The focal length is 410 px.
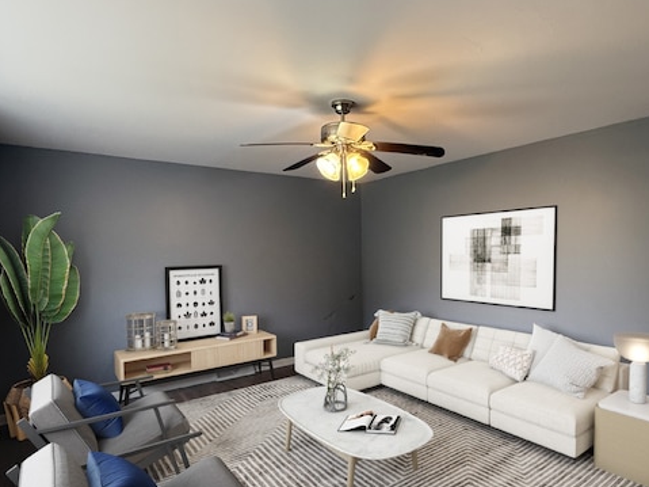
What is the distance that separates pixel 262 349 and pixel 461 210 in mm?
2978

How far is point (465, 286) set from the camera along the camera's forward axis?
481 cm

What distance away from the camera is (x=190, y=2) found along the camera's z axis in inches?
74.0

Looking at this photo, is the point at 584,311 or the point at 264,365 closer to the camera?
the point at 584,311

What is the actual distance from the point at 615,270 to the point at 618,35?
2242 millimetres

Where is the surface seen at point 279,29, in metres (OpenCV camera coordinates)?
(-0.21, -1.05, 2.07)

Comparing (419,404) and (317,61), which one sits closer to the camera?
(317,61)

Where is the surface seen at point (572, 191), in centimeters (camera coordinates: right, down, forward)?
(241, -50, 376)

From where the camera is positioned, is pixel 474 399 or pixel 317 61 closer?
pixel 317 61

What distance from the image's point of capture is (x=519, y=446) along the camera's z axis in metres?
3.09

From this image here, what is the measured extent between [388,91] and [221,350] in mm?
3476

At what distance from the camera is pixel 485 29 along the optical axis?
1.98 meters

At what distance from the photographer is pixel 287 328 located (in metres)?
5.87

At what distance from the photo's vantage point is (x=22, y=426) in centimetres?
228

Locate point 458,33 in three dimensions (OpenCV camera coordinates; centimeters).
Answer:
(68, -105, 203)

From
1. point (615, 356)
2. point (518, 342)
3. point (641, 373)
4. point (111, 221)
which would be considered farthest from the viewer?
point (111, 221)

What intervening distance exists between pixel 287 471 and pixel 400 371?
171 cm

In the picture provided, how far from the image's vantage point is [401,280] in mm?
5782

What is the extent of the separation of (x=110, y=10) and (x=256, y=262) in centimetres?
392

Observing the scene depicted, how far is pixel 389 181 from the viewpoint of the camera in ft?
19.5

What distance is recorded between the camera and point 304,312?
19.7 feet

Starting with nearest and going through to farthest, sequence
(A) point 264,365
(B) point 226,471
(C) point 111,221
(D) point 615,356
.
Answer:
(B) point 226,471, (D) point 615,356, (C) point 111,221, (A) point 264,365

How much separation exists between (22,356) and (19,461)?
1287 millimetres
